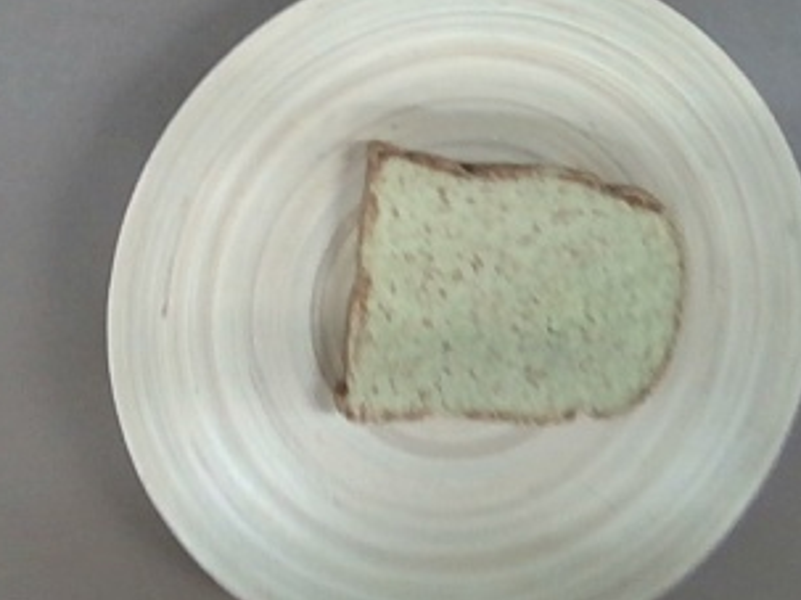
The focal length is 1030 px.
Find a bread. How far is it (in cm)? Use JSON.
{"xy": [519, 286], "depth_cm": 43.6}
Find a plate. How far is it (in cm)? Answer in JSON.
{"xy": [419, 543], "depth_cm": 46.5}
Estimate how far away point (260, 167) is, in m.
0.416
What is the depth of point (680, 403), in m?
0.458
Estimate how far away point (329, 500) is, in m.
0.456
